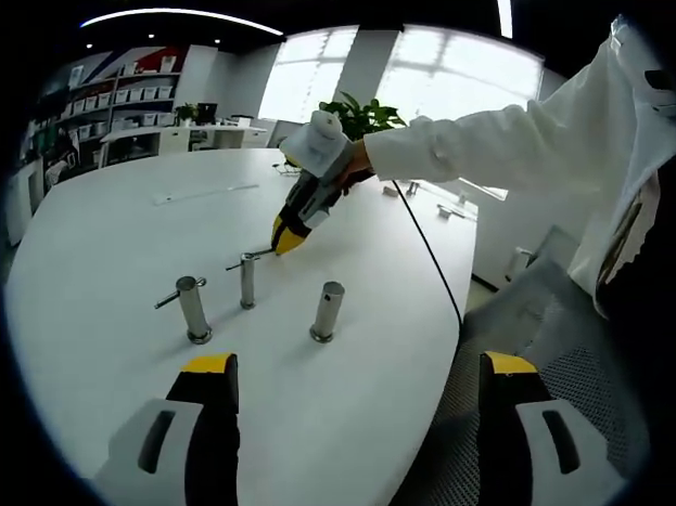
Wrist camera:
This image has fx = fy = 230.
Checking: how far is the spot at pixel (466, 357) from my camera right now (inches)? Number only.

9.9

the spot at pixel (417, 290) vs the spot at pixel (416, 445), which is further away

spot at pixel (417, 290)

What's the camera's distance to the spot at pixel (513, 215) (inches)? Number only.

70.1

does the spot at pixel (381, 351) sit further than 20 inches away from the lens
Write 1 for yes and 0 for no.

0

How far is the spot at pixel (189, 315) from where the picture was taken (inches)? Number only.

6.4

